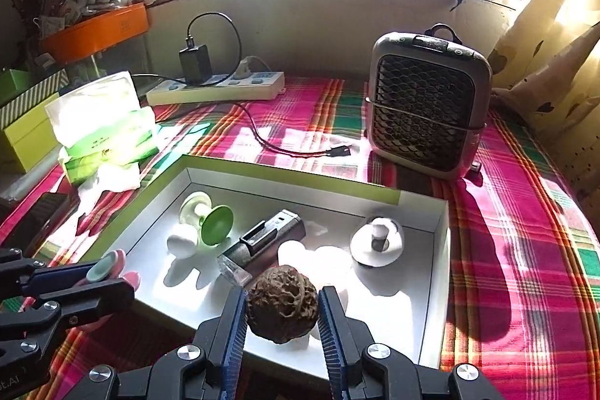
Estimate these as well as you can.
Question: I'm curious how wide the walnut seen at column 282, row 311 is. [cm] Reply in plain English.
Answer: The width across the walnut seen at column 282, row 311 works out to 2.6 centimeters.

